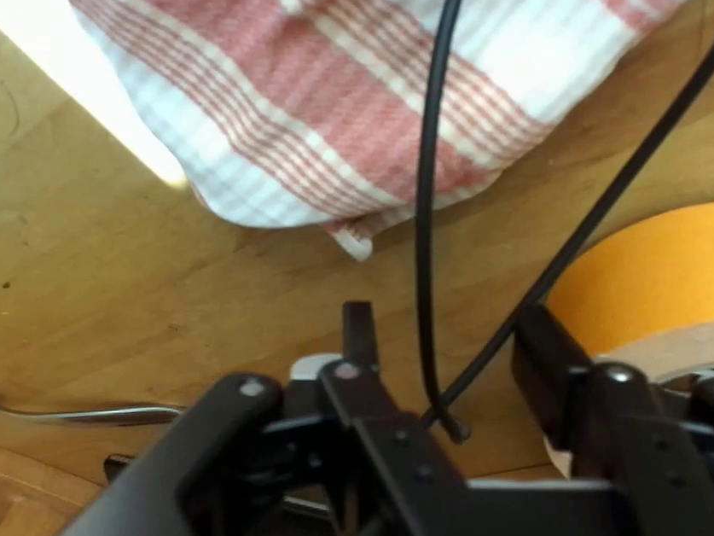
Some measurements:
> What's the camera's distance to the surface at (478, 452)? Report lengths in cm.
About 33 cm.
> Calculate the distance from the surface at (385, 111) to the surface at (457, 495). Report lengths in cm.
About 11 cm.
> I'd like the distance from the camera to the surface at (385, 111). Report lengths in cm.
About 17 cm.
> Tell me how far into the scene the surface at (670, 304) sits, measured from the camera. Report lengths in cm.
About 18 cm.
